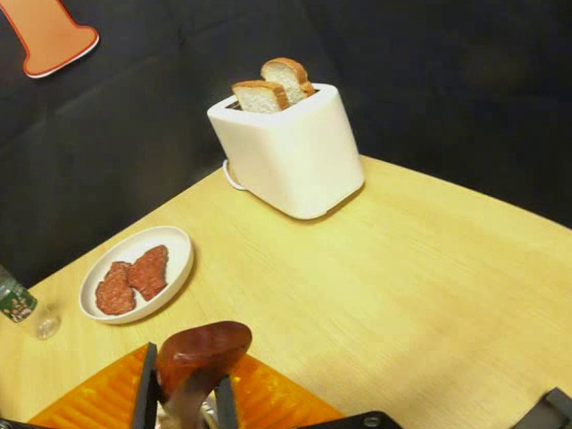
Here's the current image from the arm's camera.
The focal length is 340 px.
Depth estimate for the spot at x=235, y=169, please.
52.6 centimeters
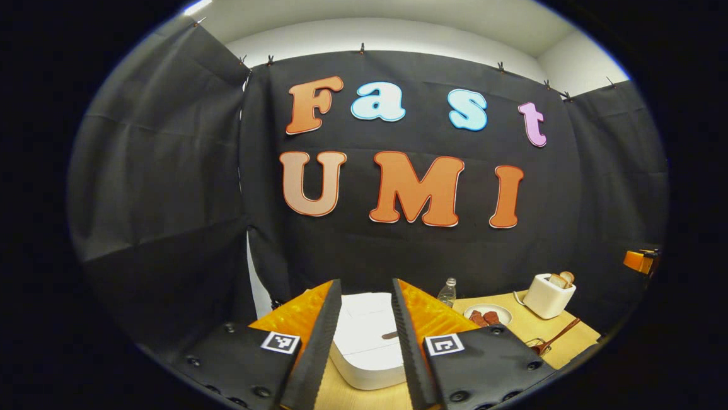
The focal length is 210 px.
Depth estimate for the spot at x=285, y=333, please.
7.1 centimeters
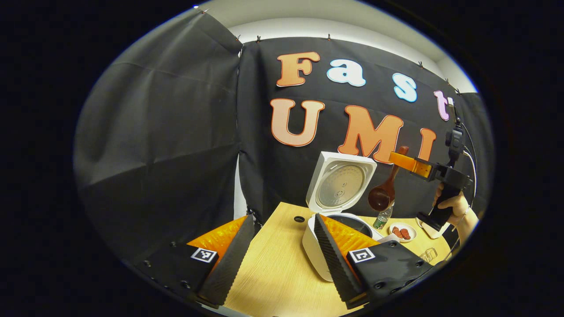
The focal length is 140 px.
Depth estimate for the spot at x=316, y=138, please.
77.1 centimeters
